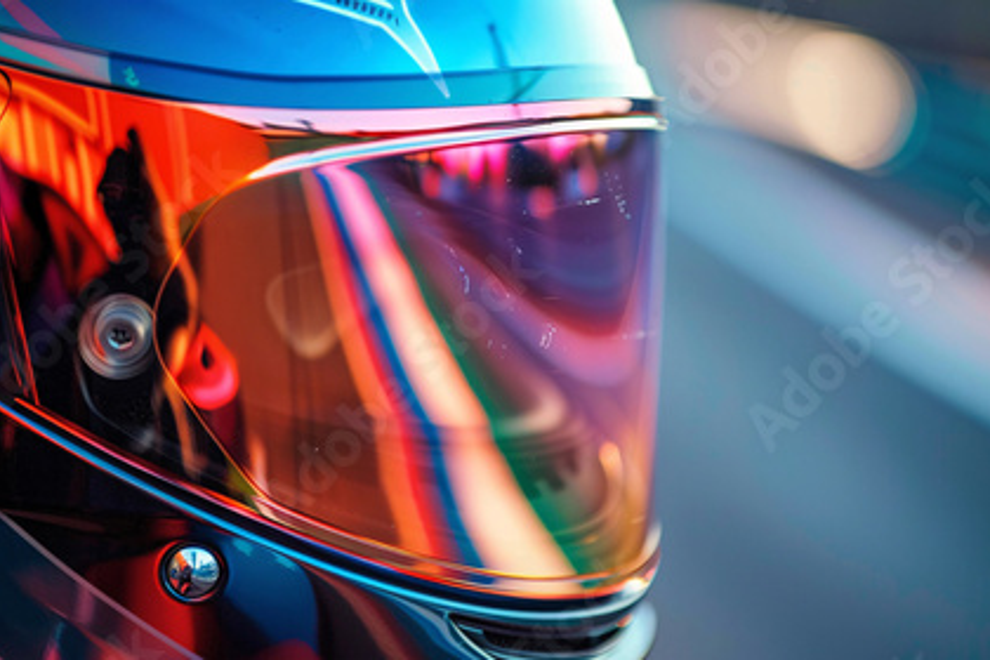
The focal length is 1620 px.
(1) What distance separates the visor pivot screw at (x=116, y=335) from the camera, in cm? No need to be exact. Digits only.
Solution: 40
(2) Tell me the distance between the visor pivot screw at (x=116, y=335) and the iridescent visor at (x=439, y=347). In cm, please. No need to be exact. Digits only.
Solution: 8
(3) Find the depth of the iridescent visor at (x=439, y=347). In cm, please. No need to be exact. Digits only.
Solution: 41
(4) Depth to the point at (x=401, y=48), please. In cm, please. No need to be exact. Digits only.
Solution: 40
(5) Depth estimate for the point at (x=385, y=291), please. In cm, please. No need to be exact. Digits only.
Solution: 40
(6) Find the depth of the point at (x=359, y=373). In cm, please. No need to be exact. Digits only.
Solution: 40
